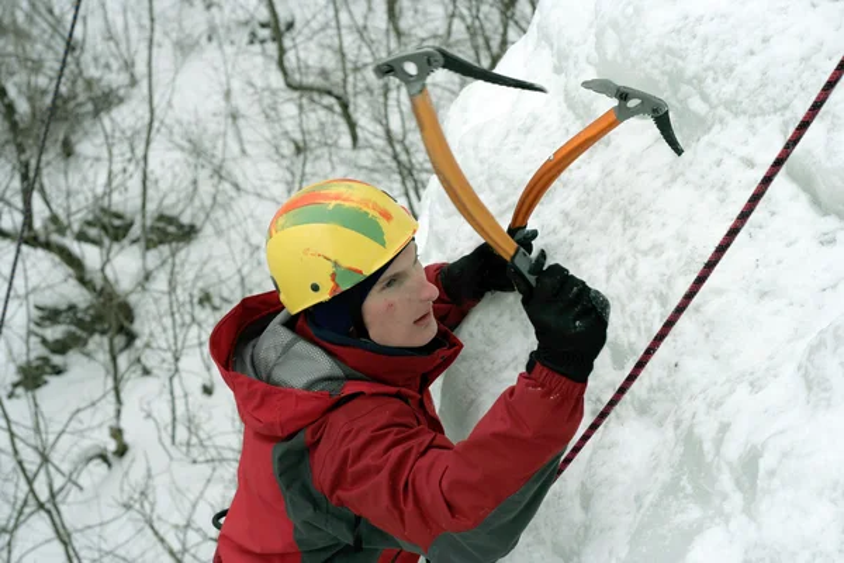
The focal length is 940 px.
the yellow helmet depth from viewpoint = 5.6 ft
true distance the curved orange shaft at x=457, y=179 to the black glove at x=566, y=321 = 0.9 ft
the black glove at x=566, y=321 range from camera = 4.8 ft
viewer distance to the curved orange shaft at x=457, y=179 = 4.9 ft
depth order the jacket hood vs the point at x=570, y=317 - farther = The jacket hood
